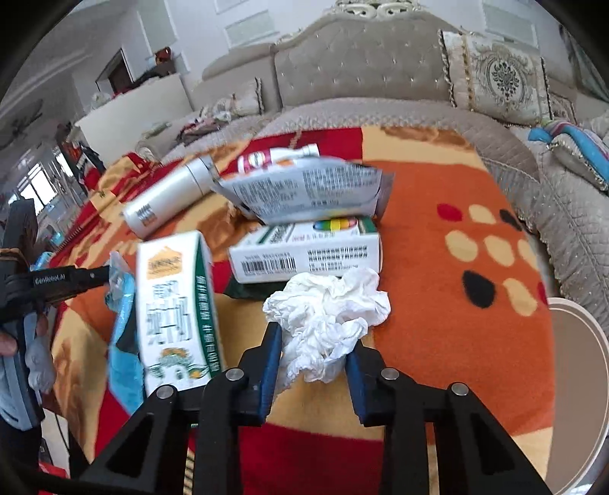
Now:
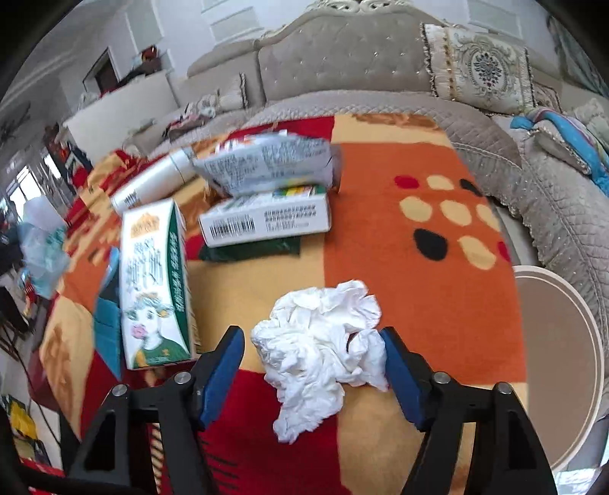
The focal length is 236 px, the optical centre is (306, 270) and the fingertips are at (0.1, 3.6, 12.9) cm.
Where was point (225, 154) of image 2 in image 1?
[257, 176]
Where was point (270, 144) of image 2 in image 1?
[313, 168]
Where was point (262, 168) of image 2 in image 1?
[302, 196]
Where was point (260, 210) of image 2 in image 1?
[303, 248]
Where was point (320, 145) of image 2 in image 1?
[372, 174]
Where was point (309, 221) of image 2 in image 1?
[359, 263]
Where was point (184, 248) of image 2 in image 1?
[213, 290]
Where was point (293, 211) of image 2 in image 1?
[342, 251]
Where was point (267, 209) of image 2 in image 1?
[310, 247]
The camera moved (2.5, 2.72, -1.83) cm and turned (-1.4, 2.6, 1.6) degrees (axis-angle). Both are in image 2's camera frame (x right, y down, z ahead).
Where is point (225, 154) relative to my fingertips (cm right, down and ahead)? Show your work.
In image 1: (257, 176)
Lens distortion: too large to triangulate
Depth ≈ 17.3 cm
Right of the camera ≈ -6.9 cm
Down from the camera ≈ -9.8 cm
From the fingertips = (right, down, depth) − fingertips = (-6.9, -9.8, 17.3) − (0.1, 3.6, 12.9) = (-7.0, -13.4, 4.4) cm
If I closed now, would that point be between the fingertips? no
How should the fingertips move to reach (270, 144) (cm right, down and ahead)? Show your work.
In image 1: (313, 168)
Lens distortion: too large to triangulate
Depth ≈ 16.7 cm
Right of the camera ≈ -2.9 cm
Down from the camera ≈ -10.1 cm
From the fingertips = (right, down, depth) − fingertips = (-2.9, -10.1, 16.7) − (0.1, 3.6, 12.9) = (-3.0, -13.7, 3.8) cm
If I closed now, would that point be between the fingertips? no
